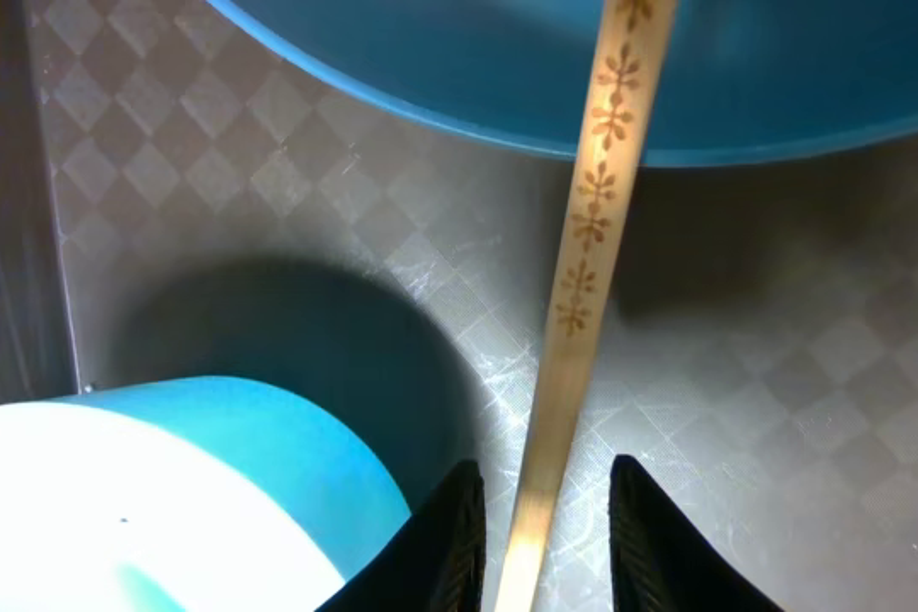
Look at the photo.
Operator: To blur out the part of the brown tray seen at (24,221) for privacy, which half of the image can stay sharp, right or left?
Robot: right
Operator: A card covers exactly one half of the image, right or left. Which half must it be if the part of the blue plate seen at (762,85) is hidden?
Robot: right
